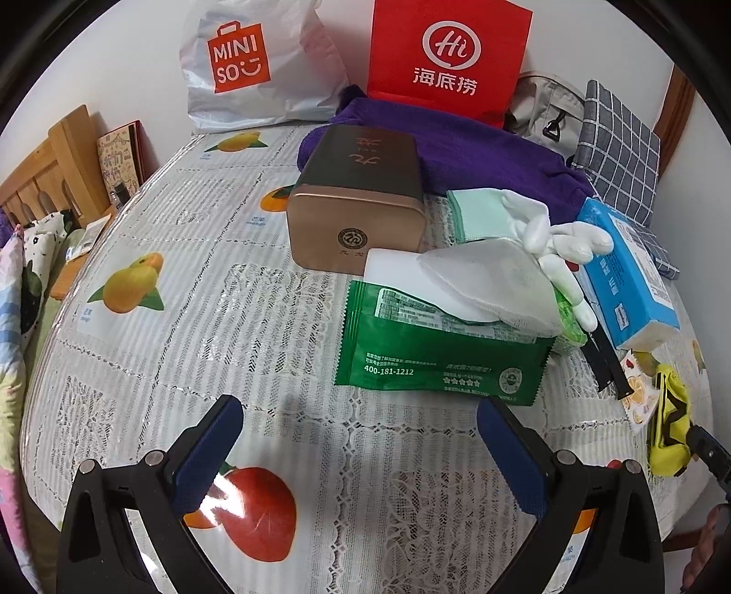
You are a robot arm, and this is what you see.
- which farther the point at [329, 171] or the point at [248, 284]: the point at [248, 284]
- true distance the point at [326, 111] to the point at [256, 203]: 0.216 meters
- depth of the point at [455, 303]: 0.142 meters
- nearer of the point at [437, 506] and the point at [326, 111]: the point at [437, 506]
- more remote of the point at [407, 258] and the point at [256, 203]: the point at [256, 203]
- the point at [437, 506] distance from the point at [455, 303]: 0.109 meters
